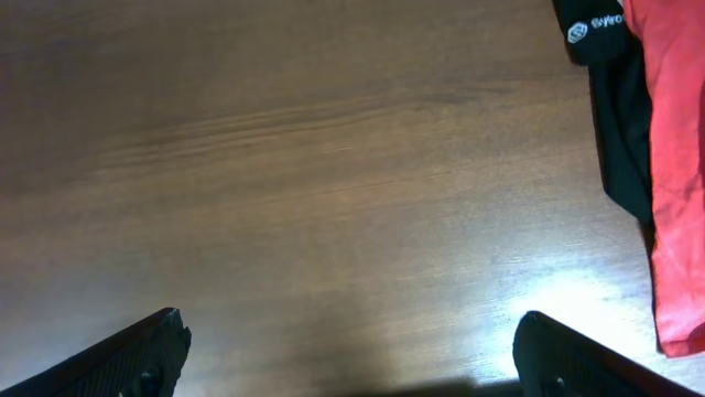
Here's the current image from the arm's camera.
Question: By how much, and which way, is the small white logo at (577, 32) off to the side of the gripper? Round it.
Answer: 24cm to the right

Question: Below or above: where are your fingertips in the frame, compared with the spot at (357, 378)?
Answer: above

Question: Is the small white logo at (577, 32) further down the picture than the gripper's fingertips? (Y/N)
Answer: N

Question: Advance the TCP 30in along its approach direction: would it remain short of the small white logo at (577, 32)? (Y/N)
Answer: N

